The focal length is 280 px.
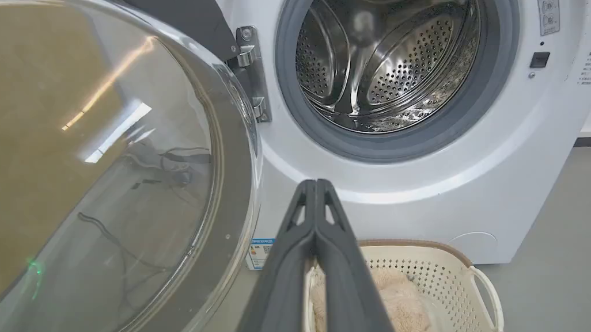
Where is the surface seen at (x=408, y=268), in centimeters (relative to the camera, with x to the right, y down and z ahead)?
(23.3, 21.4, 56.1)

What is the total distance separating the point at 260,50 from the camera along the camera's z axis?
402mm

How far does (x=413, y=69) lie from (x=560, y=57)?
1.096 ft

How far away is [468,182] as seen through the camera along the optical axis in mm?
468

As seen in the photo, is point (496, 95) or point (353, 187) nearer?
point (496, 95)

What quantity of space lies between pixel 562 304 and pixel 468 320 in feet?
0.896

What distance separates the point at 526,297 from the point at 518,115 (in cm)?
42.1

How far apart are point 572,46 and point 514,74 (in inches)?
2.98

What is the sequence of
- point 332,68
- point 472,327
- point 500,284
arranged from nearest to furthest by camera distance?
point 472,327 < point 500,284 < point 332,68

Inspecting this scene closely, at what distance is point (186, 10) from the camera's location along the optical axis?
10.88 inches

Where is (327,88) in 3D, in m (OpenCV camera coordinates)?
(0.090, -0.223, 0.803)

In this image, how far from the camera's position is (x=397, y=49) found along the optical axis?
0.691m

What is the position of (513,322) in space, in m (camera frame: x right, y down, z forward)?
(0.440, 0.319, 0.513)

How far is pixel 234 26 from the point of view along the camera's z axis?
0.387 m

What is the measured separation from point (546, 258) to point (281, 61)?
29.99 inches

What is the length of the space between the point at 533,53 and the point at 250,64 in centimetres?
39.4

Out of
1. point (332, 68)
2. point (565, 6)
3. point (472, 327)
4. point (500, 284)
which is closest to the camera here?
point (565, 6)

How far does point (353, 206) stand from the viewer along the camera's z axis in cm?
52.4

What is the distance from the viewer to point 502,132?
429 millimetres

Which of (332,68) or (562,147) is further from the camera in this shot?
(332,68)

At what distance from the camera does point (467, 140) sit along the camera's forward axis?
17.55 inches

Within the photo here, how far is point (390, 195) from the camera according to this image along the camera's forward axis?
1.694ft
